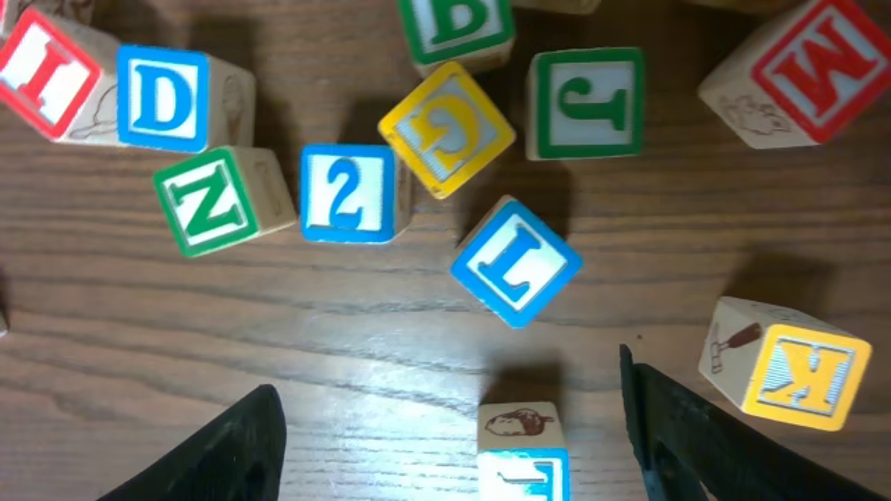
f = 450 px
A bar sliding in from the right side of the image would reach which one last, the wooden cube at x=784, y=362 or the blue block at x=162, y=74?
the blue block
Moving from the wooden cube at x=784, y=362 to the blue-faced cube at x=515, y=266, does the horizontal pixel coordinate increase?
no
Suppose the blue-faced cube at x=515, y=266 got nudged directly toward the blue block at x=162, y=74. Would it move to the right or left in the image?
left
